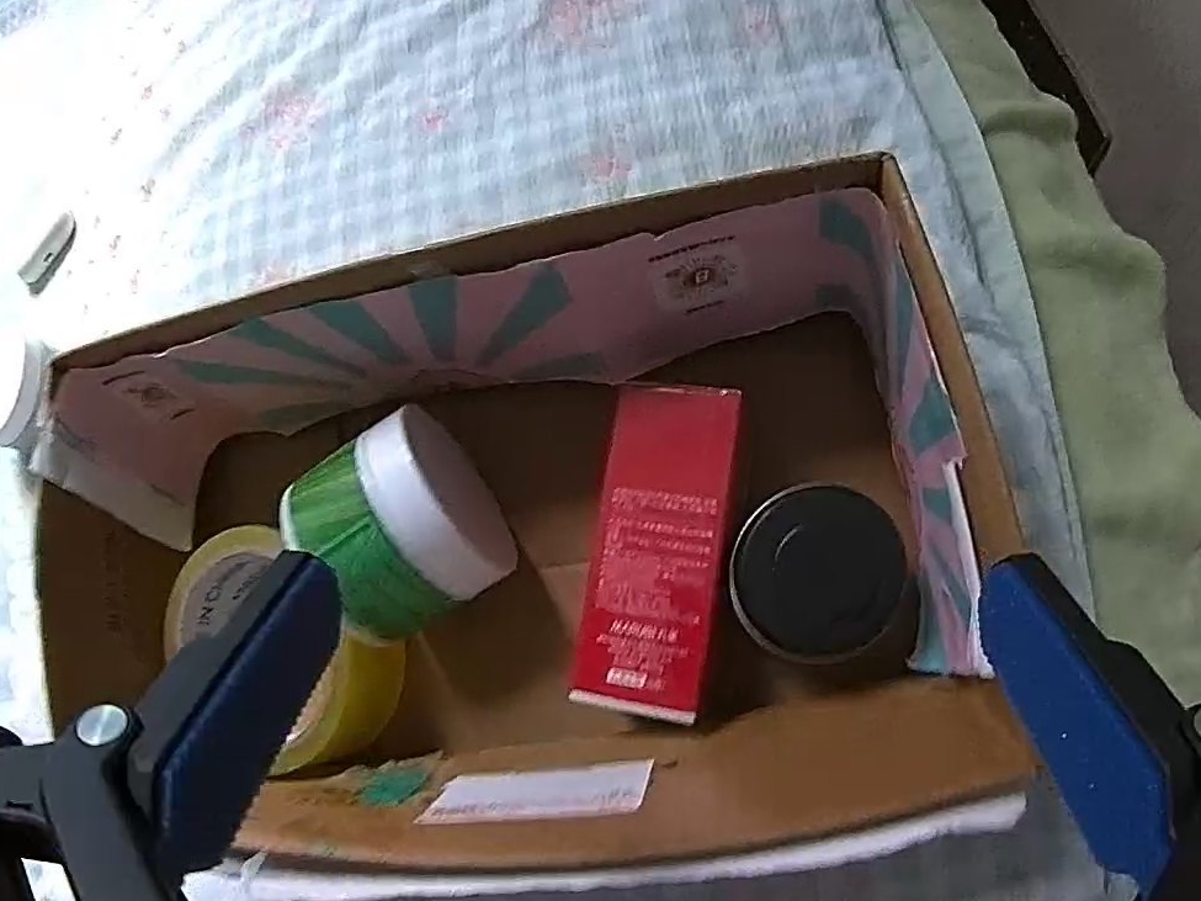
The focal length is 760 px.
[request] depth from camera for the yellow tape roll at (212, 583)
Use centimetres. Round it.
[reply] 25 cm
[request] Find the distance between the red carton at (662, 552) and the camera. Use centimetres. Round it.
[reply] 22 cm
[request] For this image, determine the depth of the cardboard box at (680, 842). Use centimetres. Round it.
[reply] 15 cm
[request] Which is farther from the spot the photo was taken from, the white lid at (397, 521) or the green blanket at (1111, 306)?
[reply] the green blanket
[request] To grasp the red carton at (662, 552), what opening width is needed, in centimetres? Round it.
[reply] 4 cm
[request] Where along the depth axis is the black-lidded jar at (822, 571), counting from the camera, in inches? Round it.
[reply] 8 in
